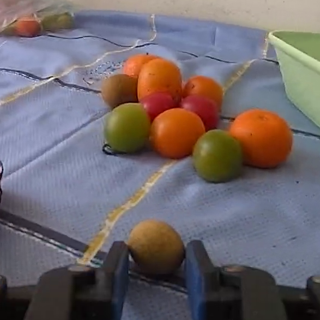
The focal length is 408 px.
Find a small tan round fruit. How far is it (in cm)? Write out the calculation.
Location: (156, 246)
Edges: (146, 220), (167, 275)
Size in pixels = √((167 − 146)² + (275 − 220)²) = 59 px
Real size ≈ 2.3 cm
Distance from the camera = focal length × real size / size in pixels = 408 × 2.3 / 59 = 15.9 cm
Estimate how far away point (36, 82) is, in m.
0.366
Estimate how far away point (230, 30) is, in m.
0.509
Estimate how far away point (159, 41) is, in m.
0.516
